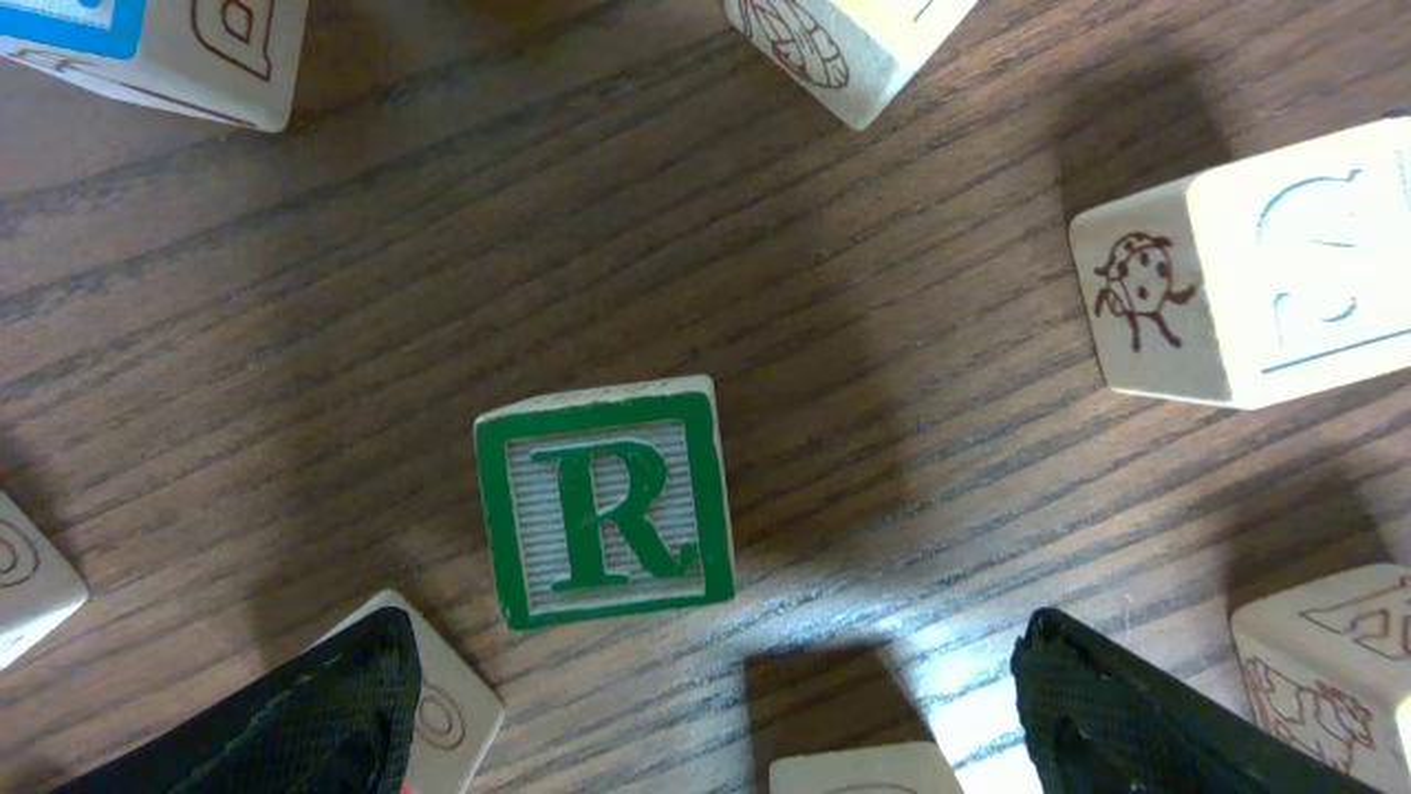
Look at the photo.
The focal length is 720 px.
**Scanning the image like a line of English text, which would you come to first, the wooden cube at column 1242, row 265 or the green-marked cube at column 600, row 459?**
the green-marked cube

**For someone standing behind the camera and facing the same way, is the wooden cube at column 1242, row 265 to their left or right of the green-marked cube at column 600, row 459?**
right

